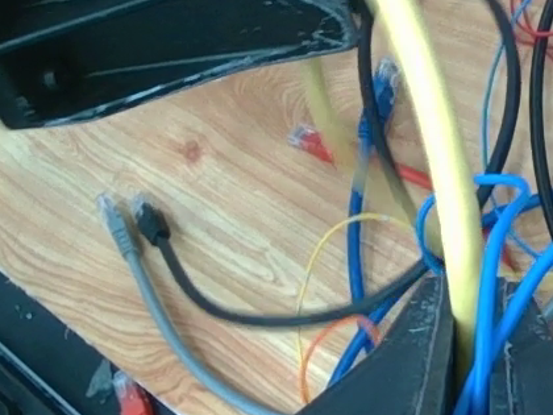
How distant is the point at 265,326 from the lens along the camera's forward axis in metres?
0.421

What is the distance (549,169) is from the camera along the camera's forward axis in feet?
1.194

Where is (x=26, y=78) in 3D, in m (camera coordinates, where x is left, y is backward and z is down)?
(0.055, -0.212, -0.030)

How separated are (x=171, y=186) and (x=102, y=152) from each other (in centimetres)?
6.3

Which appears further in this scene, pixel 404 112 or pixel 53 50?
pixel 404 112

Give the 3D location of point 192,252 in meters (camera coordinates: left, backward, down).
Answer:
(0.041, -0.466, 0.023)

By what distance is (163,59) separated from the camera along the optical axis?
0.705 ft

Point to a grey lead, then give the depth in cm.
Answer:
(156,302), 46.1 cm

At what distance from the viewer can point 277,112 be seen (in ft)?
1.525

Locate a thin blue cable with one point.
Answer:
[487, 301]

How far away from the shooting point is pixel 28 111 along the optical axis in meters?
0.215

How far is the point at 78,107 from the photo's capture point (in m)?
0.221

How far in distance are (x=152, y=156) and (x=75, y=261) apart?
73mm

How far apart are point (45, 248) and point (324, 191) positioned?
0.186 metres

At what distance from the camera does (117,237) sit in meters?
0.485

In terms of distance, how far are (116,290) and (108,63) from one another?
0.934 ft

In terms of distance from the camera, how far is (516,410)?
8.9 cm
